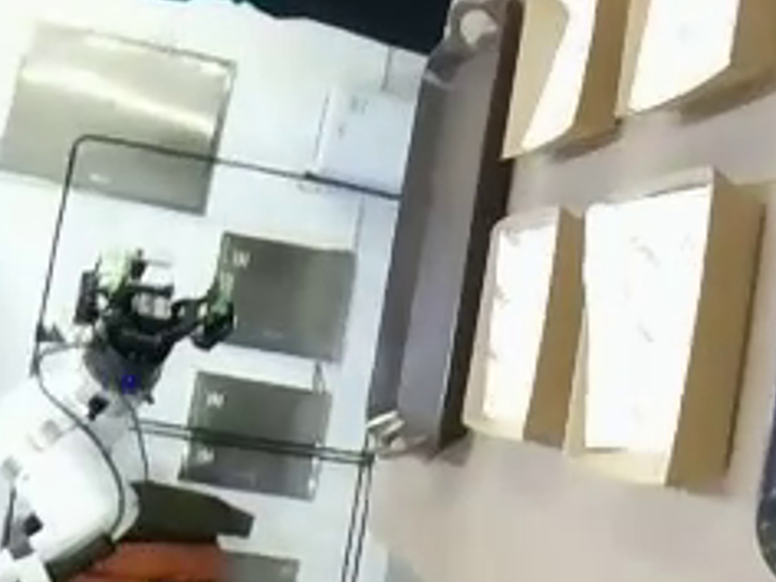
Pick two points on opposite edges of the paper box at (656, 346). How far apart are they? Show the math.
Real span ≈ 14.8 cm
Edge pixels: (640, 481), (678, 178)
Span in pixels = √((678 - 640)² + (481 - 178)²) = 305 px
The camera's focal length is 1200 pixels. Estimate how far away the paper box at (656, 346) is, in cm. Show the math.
Depth = focal length × real span / span in pixels = 1200 × 14.8 / 305 = 58.2 cm
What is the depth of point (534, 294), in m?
0.744
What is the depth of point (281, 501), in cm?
415.6
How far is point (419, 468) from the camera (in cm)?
103.5
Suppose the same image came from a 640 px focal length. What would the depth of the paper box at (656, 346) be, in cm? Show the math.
Depth = focal length × real span / span in pixels = 640 × 14.8 / 305 = 31.1 cm
